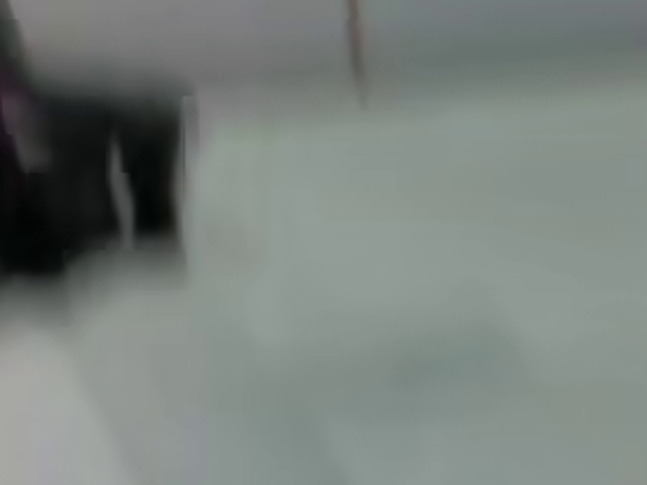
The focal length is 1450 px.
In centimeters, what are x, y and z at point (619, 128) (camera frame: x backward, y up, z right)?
(-71.3, 5.7, 14.5)

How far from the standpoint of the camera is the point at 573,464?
20.26 inches

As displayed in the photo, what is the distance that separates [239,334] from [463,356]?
91 millimetres

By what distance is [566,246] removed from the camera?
62.5cm

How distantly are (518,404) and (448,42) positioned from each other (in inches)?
11.29

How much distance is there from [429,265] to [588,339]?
0.282 ft

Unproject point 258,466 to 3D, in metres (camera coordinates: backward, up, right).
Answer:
(-0.526, -0.081, -0.024)

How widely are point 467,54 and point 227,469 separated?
33.3 centimetres

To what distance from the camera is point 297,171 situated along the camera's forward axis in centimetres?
69.6

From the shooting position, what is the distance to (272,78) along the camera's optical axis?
2.564 feet

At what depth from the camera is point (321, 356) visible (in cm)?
57.8

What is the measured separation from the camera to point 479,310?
23.45 inches

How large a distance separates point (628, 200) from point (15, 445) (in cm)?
28.7

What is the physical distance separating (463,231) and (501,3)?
6.95 inches

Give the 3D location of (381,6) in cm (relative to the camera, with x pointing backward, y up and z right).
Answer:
(-76.6, 12.1, 3.0)

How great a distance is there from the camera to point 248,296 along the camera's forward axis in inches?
24.21

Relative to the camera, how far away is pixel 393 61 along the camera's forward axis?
78.1 cm

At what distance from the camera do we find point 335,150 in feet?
2.337
